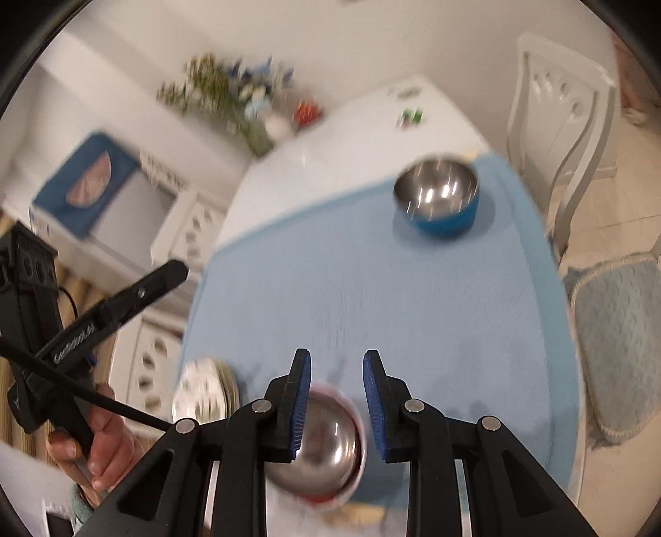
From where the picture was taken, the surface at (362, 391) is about 28 cm away.
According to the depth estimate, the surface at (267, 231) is 55 cm from the camera.
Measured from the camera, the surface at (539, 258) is 23 cm away.
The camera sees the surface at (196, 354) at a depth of 51 cm.
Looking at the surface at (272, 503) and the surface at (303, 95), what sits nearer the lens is the surface at (272, 503).
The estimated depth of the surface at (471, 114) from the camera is 70 cm.
